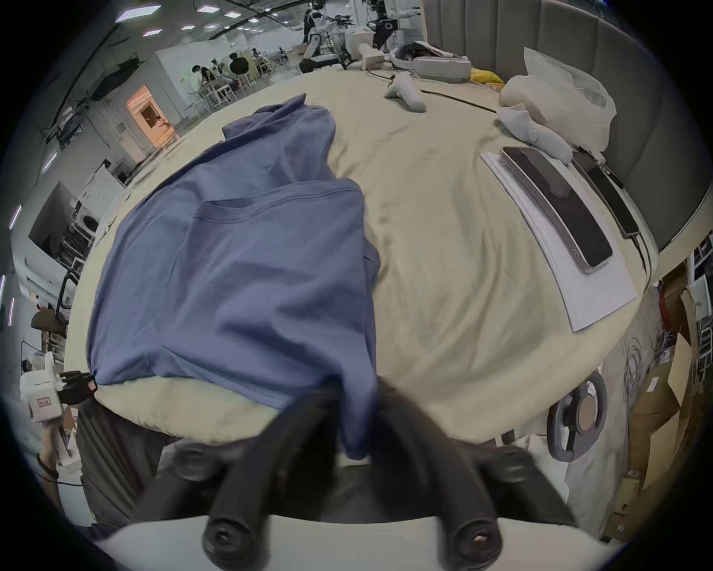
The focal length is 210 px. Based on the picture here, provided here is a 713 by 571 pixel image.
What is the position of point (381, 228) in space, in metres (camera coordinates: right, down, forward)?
(0.020, -0.045, 0.160)

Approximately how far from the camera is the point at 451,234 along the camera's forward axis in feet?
0.488

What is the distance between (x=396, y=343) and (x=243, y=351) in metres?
0.096

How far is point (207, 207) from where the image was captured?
16.7 centimetres

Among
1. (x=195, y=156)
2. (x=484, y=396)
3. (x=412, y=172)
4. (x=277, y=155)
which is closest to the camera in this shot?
(x=484, y=396)

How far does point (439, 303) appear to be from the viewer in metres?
0.130

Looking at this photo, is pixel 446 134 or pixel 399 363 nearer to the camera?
pixel 399 363

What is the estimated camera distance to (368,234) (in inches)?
6.21

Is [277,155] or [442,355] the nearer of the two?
[442,355]

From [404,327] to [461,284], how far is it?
0.160 feet

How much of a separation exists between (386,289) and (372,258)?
0.077 feet

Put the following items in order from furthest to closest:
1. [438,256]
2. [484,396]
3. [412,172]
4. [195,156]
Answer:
[195,156] > [412,172] > [438,256] > [484,396]

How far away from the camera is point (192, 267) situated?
5.89 inches

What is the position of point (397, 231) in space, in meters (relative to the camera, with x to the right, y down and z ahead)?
(0.031, -0.042, 0.156)

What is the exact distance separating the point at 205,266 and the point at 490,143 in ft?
1.135

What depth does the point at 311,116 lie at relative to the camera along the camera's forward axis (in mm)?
250

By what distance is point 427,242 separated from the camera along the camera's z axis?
0.149 metres

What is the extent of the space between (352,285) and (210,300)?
0.106 meters

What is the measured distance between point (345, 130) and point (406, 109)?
0.116m

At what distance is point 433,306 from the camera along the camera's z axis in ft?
0.425

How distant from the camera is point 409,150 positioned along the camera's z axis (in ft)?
0.655

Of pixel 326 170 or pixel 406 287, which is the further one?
pixel 326 170

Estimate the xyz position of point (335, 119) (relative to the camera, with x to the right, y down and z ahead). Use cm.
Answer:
(-3.4, -26.1, 26.3)
